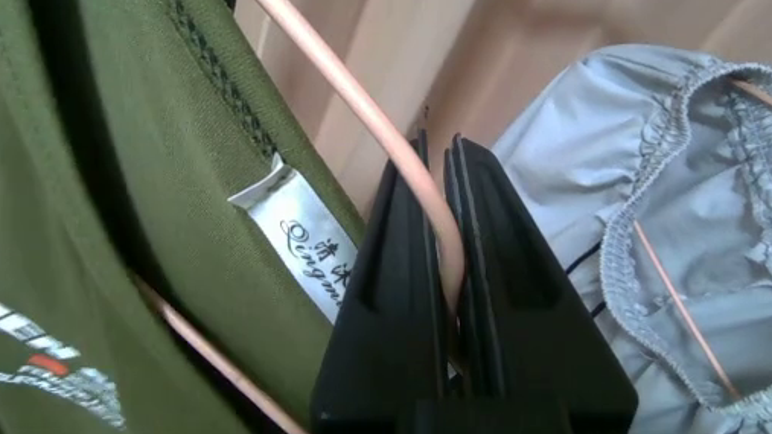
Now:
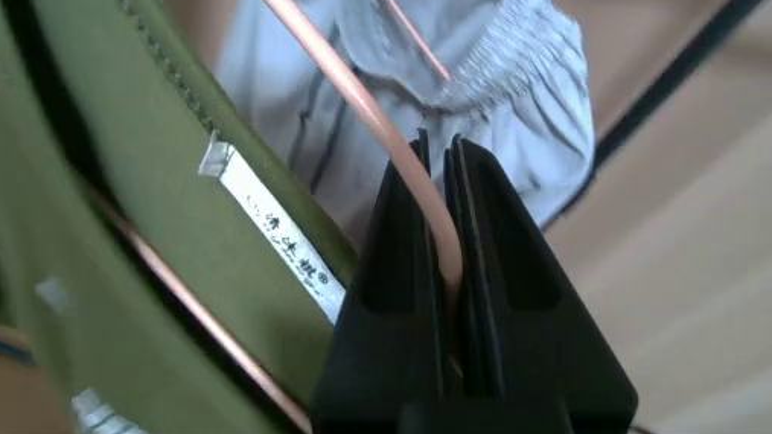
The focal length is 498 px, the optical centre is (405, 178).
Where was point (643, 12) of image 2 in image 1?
out of view
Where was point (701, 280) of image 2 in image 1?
out of view
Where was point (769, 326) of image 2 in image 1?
out of view
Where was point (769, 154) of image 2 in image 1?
out of view
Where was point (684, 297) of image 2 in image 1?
out of view
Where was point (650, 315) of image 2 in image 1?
out of view
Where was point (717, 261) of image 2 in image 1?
out of view
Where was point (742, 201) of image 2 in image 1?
out of view
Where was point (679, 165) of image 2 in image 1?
out of view
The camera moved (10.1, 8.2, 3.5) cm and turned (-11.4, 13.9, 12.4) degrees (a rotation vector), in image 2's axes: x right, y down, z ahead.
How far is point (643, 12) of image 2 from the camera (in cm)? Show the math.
Match in image 1: out of view, so can't triangulate
Depth by eye ≈ 51.1 cm
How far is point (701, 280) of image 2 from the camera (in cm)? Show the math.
Match in image 1: out of view, so can't triangulate
Depth by eye ≈ 80.1 cm
